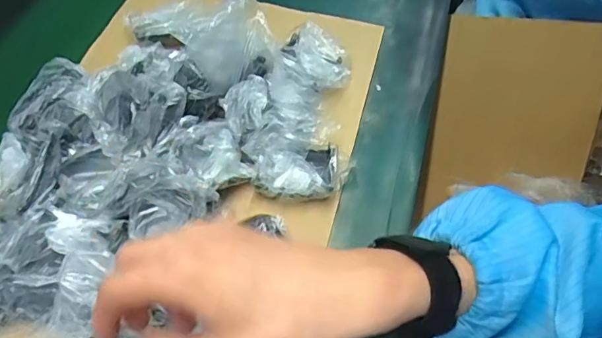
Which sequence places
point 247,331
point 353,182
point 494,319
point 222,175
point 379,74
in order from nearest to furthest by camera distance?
point 247,331 → point 494,319 → point 222,175 → point 353,182 → point 379,74

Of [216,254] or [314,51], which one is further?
[314,51]

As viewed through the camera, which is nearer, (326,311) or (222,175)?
(326,311)

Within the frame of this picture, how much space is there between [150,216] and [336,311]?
0.166 metres

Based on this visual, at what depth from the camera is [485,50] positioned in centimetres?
71.6

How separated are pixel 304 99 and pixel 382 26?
18.8cm

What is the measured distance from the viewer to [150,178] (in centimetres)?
36.2

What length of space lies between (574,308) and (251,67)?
1.053ft

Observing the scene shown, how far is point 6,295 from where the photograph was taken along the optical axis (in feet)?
1.131

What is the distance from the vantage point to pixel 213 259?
234 millimetres

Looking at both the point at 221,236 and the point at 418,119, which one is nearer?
the point at 221,236

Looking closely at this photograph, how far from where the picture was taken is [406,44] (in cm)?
54.2

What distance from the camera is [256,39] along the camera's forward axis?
45.5cm

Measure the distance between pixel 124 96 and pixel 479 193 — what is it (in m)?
0.285

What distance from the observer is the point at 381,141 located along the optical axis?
0.473 m

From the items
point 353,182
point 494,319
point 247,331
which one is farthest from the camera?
point 353,182

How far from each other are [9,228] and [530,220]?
381 millimetres

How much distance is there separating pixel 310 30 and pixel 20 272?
0.327 metres

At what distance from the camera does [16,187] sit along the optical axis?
1.247ft

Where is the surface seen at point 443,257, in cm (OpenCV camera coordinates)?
(7.7, 4.8, 26.0)

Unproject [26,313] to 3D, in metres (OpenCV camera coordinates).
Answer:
(-0.198, 0.105, 0.348)

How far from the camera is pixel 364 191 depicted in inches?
17.53

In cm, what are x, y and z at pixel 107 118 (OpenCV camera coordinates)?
(-16.4, -4.3, 40.9)
